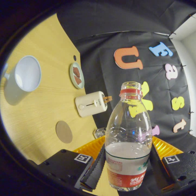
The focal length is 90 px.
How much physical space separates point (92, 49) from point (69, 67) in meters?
0.471

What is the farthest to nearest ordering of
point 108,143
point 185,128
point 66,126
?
1. point 185,128
2. point 66,126
3. point 108,143

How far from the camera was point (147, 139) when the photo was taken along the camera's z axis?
0.250 ft

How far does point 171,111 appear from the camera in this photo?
81.7 cm

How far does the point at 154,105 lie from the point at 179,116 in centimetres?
50.1

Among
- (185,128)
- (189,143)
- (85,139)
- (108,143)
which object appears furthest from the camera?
(185,128)

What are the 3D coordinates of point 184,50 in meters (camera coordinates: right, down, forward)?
(1.772, -1.350, 1.005)

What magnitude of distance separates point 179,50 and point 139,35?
3.769ft

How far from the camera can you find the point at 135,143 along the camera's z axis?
76 mm

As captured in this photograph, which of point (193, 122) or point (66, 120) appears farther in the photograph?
point (193, 122)

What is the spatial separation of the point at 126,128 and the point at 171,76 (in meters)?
1.199

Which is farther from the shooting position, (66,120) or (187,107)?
(187,107)

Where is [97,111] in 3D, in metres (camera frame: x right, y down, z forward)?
(-0.004, 0.078, 0.464)

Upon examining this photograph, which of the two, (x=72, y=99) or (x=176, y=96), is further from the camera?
(x=176, y=96)

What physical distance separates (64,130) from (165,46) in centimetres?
151.1

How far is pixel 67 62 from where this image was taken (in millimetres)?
523

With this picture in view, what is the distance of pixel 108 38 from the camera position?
31.91 inches

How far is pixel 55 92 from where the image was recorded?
34.4 cm

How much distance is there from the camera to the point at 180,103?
0.813 metres

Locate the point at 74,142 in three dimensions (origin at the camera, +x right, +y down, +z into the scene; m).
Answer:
(-0.115, 0.205, 0.324)

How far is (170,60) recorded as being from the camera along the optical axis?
81.1 cm

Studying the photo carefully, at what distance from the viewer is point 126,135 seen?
0.269 feet

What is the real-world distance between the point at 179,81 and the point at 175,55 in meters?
0.484
